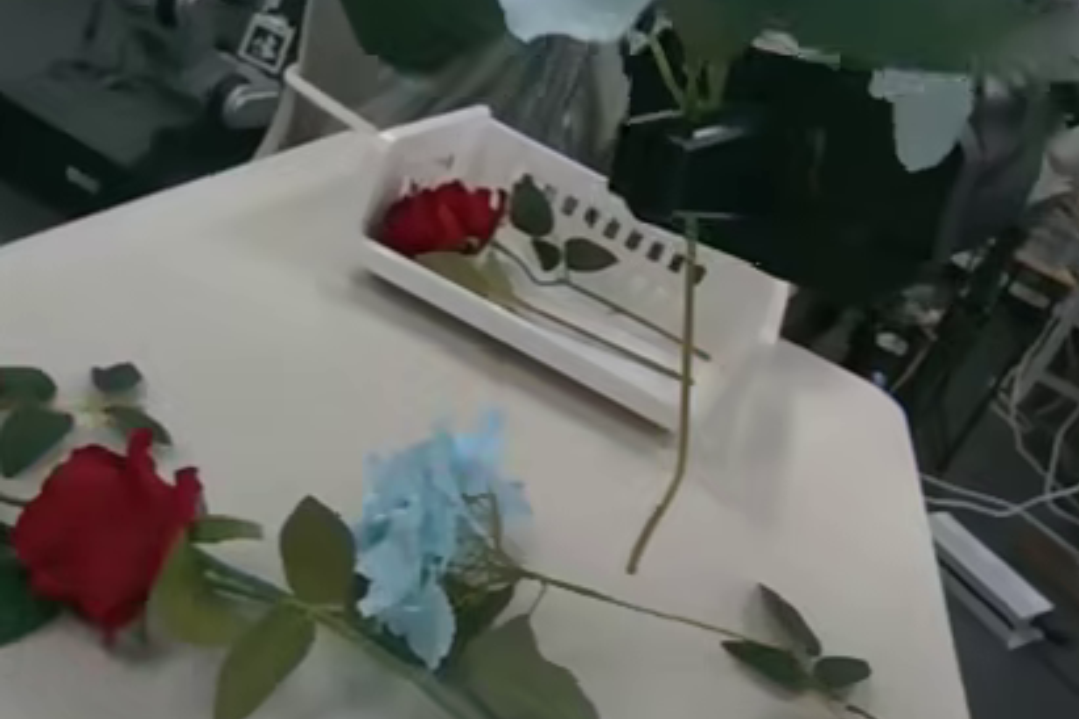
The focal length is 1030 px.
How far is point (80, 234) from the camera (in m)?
0.737
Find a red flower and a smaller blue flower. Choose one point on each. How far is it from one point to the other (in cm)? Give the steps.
Red flower: pixel (108, 523), depth ≈ 42.5 cm
Smaller blue flower: pixel (437, 518), depth ≈ 50.7 cm
Gap in the image plane ≈ 12.2 cm
Depth gap = 50.7 - 42.5 = 8.2 cm
Straight-line distance = √(gap in the image plane² + depth gap²) = √(12.2² + 8.2²) = 14.7 cm
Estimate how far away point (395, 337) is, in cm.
80.7
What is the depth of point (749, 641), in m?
0.658
